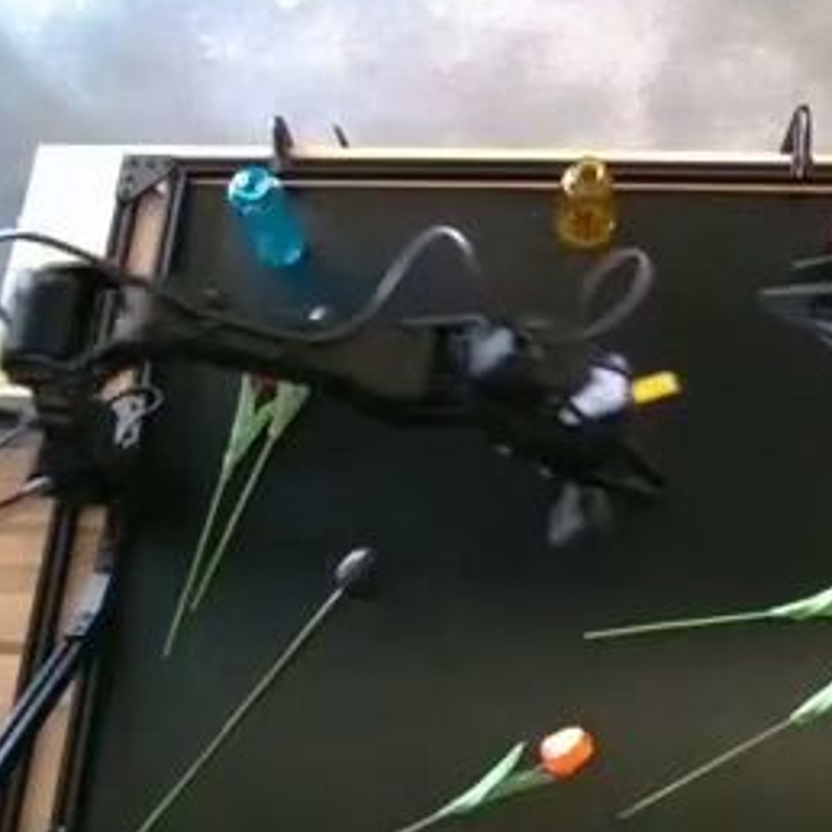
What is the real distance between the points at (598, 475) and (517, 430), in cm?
7.5
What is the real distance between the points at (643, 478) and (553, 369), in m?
0.198
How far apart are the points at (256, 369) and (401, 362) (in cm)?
10.4
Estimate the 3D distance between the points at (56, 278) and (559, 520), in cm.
40.2
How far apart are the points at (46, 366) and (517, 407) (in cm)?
32.5
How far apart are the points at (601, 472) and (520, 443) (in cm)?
6.9
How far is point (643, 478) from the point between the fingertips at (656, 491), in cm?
1.6
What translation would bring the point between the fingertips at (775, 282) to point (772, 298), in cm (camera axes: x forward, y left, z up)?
-2.9, 0.9, -1.2
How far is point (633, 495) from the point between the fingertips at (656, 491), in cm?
3.5
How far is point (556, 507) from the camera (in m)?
0.808
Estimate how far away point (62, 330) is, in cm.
69.2
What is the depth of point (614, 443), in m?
0.869
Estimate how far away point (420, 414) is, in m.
0.758
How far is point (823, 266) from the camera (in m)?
0.712
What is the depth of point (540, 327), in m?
0.747
